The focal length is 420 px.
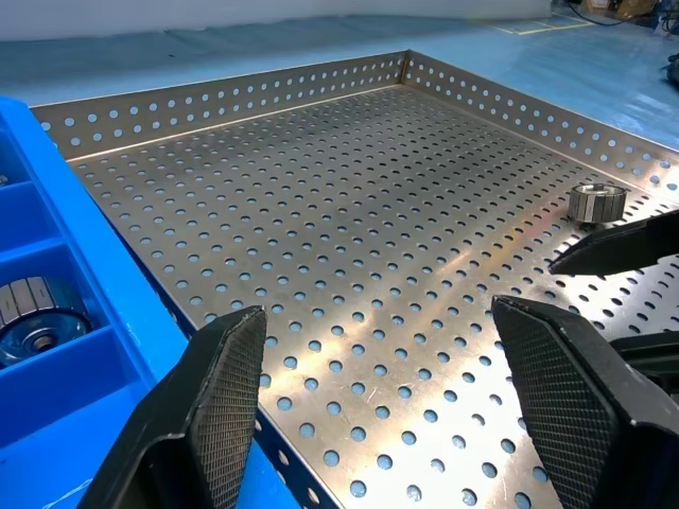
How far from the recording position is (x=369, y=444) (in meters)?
0.171

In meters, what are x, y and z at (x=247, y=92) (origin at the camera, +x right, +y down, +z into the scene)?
(-0.083, -0.148, 0.372)

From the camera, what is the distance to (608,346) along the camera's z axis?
2.90 inches

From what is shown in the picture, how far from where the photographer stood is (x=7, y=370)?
0.427 feet

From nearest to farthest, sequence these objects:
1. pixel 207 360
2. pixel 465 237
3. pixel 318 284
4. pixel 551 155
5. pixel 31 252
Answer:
pixel 207 360, pixel 31 252, pixel 318 284, pixel 465 237, pixel 551 155

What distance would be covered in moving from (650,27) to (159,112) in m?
1.234

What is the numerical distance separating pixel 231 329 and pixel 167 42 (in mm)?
546

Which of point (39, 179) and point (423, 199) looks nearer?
point (39, 179)

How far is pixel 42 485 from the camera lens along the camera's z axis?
13.8 centimetres

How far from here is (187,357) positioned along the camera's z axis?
7.6 centimetres

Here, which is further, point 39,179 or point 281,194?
point 281,194

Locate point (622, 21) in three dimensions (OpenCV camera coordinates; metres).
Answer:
(0.712, -0.600, 1.048)

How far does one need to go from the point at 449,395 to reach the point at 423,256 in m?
0.098

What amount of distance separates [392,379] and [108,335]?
0.120 meters

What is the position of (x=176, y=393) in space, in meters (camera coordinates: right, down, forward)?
(-0.026, 0.022, 0.067)

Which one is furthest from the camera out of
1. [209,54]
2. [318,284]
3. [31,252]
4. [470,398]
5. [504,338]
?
[209,54]

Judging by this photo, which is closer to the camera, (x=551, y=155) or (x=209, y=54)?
(x=551, y=155)

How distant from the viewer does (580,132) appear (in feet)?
1.301

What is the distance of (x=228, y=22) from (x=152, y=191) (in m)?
0.432

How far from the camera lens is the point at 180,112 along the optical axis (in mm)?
339

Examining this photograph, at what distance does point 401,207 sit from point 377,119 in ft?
0.505

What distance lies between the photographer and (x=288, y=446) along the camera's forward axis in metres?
0.133

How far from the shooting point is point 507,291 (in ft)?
0.824
